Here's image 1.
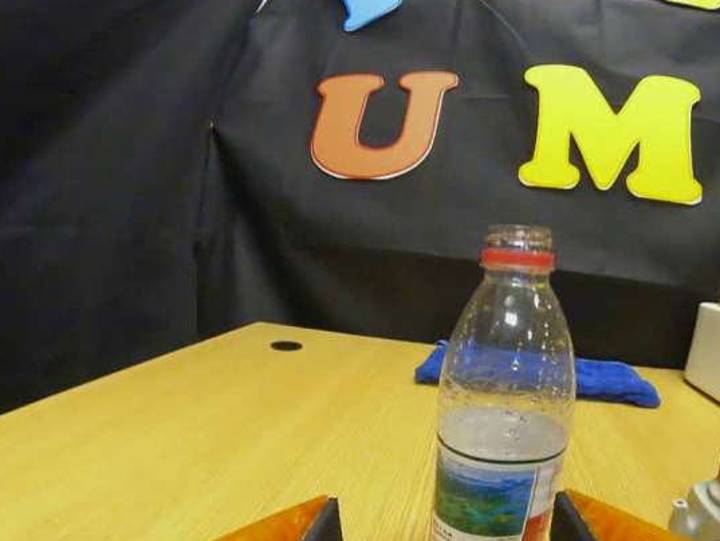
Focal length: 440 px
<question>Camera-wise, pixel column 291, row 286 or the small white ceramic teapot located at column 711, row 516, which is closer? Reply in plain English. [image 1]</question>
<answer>I'd say the small white ceramic teapot located at column 711, row 516.</answer>
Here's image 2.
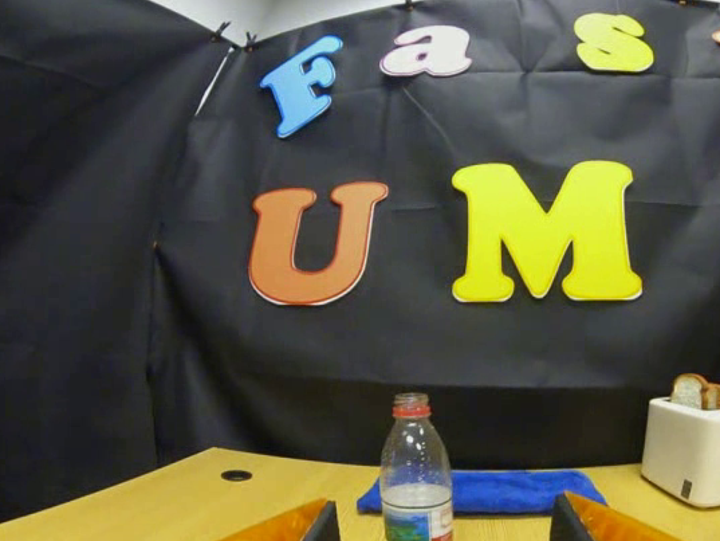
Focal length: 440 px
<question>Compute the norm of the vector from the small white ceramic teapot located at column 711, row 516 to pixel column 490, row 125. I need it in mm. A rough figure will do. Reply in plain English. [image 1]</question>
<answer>approx 679 millimeters</answer>
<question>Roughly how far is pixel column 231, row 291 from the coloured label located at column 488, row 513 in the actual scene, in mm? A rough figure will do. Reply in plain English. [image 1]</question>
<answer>About 764 millimeters.</answer>
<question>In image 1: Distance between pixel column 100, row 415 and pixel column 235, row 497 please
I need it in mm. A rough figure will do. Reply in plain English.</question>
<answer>~197 millimeters</answer>
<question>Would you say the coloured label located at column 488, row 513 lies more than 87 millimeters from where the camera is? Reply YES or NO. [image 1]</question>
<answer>YES</answer>
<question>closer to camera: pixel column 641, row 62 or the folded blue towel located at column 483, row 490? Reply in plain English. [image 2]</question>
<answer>The folded blue towel located at column 483, row 490, it seems.</answer>
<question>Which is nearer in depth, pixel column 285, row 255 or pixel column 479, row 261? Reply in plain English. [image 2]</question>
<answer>That's pixel column 479, row 261.</answer>
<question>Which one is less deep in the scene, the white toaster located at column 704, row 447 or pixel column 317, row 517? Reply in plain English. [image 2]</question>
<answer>I'd say pixel column 317, row 517.</answer>
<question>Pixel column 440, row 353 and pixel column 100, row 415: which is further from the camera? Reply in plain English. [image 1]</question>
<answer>It's pixel column 440, row 353.</answer>
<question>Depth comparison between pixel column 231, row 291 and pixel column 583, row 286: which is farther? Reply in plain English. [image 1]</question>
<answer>Pixel column 231, row 291 is farther.</answer>
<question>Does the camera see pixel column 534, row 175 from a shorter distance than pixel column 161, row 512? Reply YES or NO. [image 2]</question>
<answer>NO</answer>
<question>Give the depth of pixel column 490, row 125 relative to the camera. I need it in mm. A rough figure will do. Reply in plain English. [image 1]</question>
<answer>Its depth is about 657 millimeters.</answer>
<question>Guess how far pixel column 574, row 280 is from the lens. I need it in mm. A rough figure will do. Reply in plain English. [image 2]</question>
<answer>It's about 587 millimeters away.</answer>
